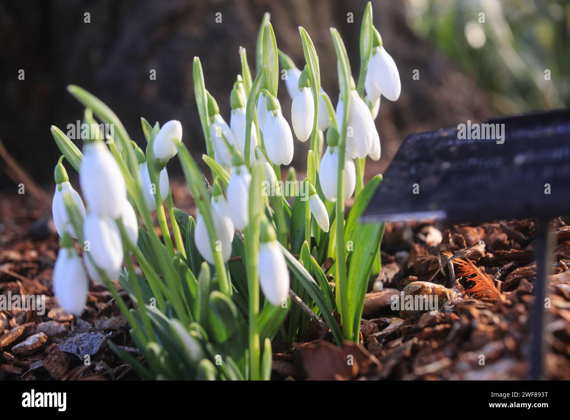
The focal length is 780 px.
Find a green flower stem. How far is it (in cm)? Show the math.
Location: (340, 185)
Opposite edges: (333, 28), (347, 338)
Size in the image = √((347 − 333)² + (338 − 28)²) = 310 px
True size ≈ 10.7 cm
Distance = focal length × true size ÷ size in the image = 780 × 10.7 ÷ 310 = 26.9 cm
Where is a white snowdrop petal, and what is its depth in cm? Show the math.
Location: (101, 181)
Opposite edges: (92, 142), (111, 218)
Size in the image = √((111 − 92)² + (218 − 142)²) = 78 px
True size ≈ 2.3 cm
Distance = focal length × true size ÷ size in the image = 780 × 2.3 ÷ 78 = 23.0 cm
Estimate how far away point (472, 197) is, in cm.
22.8
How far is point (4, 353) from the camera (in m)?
0.328
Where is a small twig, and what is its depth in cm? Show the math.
Location: (452, 259)
Opposite edges: (427, 280), (482, 241)
Size in the image = √((482 − 427)² + (280 − 241)²) = 67 px
True size ≈ 2.8 cm
Distance = focal length × true size ÷ size in the image = 780 × 2.8 ÷ 67 = 32.6 cm
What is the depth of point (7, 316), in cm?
35.6
